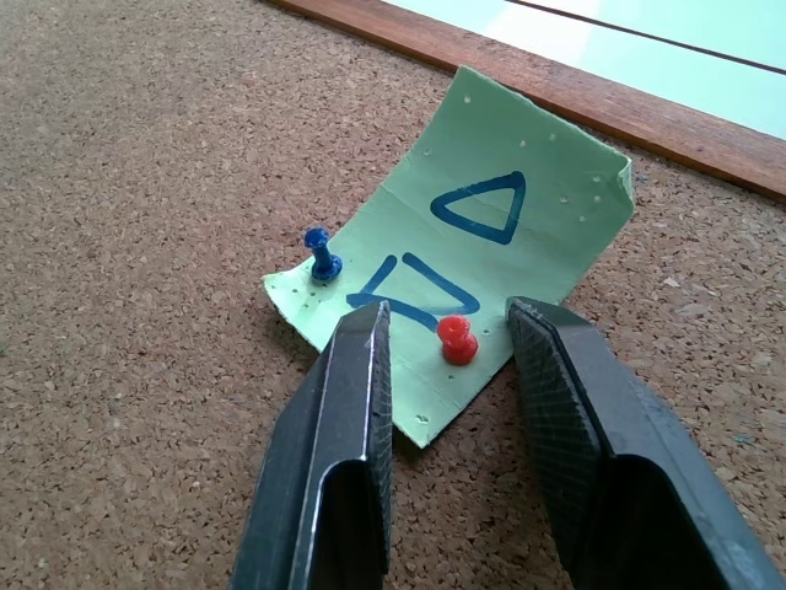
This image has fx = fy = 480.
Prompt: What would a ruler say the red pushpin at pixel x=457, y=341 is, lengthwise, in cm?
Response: ~1.1 cm

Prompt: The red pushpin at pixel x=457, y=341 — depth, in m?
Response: ~0.099 m

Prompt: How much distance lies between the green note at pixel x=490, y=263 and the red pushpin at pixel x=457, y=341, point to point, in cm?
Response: ~2.1 cm

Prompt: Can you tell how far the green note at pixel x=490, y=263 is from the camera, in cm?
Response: ~10.9 cm

